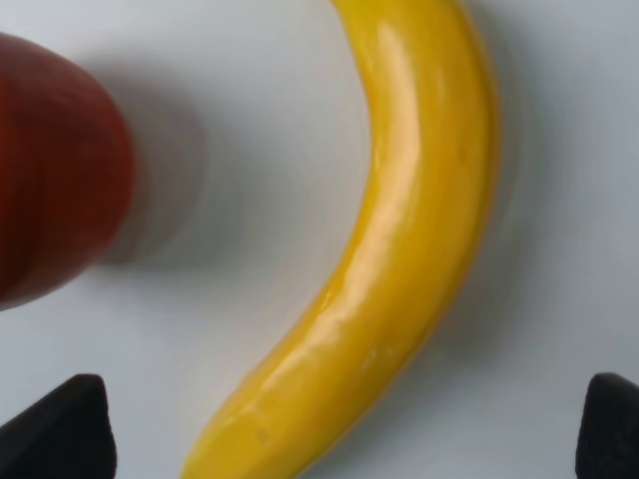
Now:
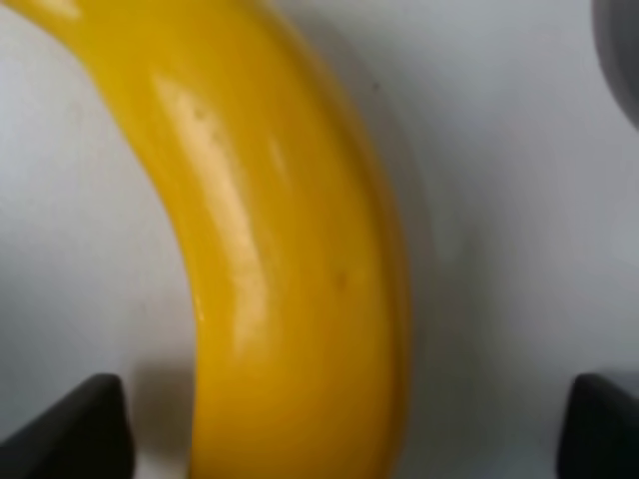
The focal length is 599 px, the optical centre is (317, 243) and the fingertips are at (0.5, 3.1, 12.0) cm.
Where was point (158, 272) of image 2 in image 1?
[322, 133]
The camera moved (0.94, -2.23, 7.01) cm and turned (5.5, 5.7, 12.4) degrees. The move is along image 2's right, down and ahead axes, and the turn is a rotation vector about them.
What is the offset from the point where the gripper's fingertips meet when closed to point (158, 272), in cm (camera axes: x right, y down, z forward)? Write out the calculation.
Match in image 1: (322, 133)
Lens distortion: small
Without the rotation = (322, 133) rotated by (-5.5, -5.7, -12.4) degrees = (246, 199)
Disparity in x = 246 − 158 = 88 px
Pixels from centre = 246 − 317 = -71 px
Depth = (focal length × move right − pixels from centre × move ahead) / disparity = (599 × 0.94 − (-71) × 7.01) / 88 = (563.06 − (-497.71)) / 88 = 1060.77 / 88 = 12.1 cm
Right of the camera = (x − centre x) × depth / focal length = (158 − 317) × 12.1 / 599 = -3.2 cm
Down from the camera = (y − centre y) × depth / focal length = (272 − 243) × 12.1 / 599 = 0.6 cm
Offset = (right, down, depth) − fingertips = (-3.2, 0.6, 12.1) − (0.5, 3.1, 12.0) = (-3.7, -2.5, 0.1) cm
Between the fingers? no
